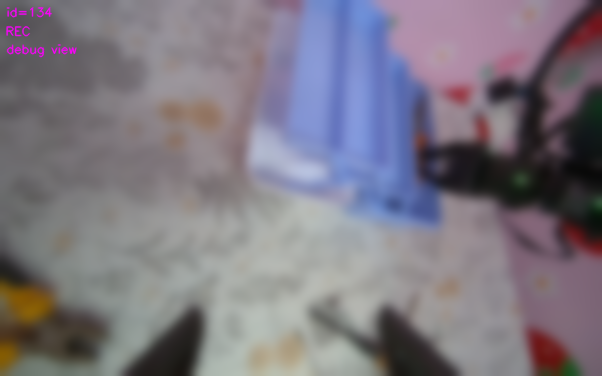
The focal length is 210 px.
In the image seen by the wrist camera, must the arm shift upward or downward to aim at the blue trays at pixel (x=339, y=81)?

up

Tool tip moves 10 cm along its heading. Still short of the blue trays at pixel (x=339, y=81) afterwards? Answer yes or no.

yes

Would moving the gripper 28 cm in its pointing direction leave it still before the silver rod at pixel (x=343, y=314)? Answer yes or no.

no

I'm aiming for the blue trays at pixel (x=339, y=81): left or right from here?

right

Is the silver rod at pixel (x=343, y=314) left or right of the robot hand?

right

